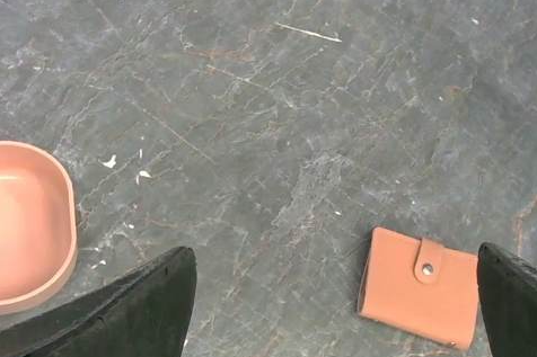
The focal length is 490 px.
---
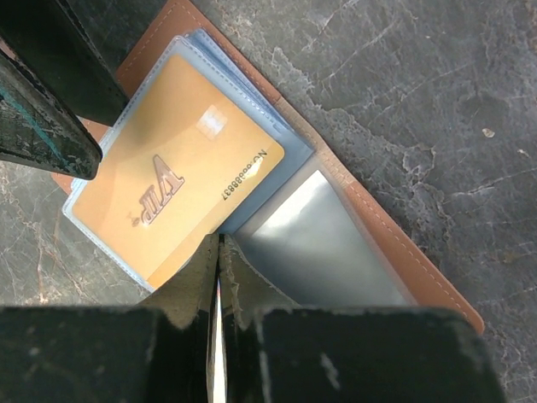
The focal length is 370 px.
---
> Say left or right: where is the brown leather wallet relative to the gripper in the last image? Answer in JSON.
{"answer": "left"}
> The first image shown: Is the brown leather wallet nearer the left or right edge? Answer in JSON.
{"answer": "right"}
